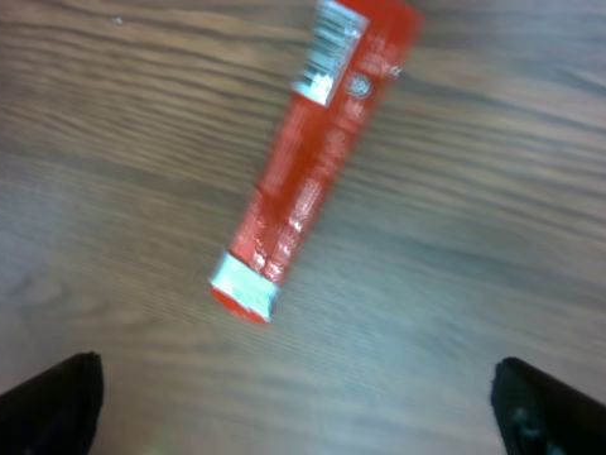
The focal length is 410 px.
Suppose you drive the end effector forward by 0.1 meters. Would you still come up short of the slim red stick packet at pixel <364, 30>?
No.
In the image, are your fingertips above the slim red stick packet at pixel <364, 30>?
No.
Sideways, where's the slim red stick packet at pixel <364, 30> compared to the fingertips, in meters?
0.02 meters to the right.
